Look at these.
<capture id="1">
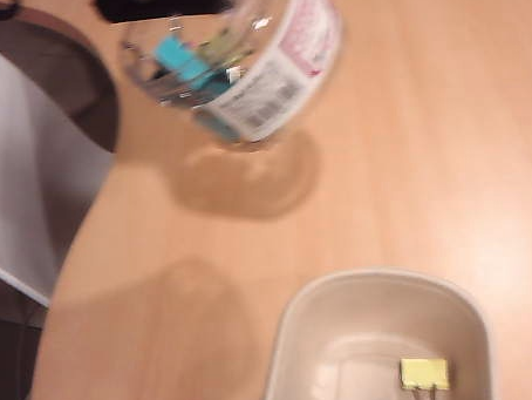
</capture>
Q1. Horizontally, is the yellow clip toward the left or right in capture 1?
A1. Right.

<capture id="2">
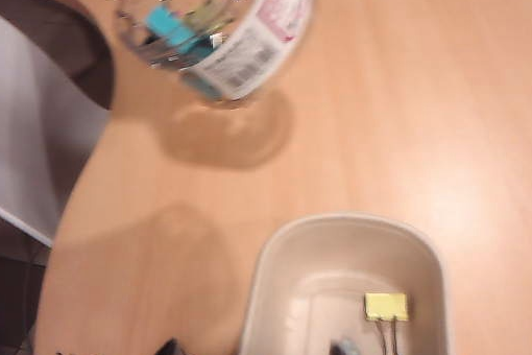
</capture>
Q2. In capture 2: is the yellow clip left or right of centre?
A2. Right.

